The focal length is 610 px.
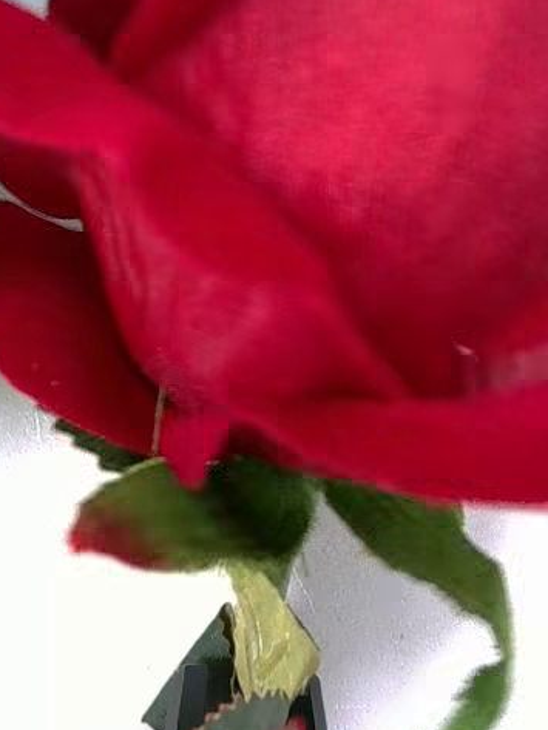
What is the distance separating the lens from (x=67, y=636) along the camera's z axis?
0.109 meters

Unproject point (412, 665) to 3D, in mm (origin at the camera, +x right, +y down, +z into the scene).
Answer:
(27, 58, 115)

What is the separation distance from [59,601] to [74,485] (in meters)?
0.022

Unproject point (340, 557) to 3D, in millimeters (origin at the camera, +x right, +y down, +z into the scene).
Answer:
(12, 37, 114)

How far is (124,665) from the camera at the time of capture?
110 mm

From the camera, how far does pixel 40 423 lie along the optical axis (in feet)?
0.356

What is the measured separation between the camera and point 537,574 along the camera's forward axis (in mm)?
117

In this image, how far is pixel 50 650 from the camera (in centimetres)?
10.8

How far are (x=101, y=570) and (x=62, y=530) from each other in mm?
10

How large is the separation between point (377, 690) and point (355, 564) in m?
0.025

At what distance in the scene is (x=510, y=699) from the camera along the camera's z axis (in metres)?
0.117

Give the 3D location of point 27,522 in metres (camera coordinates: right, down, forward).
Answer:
(-0.045, 0.029, 0.108)

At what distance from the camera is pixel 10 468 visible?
0.108 meters

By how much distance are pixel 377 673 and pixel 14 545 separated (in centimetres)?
7.2

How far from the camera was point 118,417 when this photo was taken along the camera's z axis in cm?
8.3

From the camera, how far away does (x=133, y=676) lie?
0.110 metres

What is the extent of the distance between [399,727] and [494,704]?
0.019m
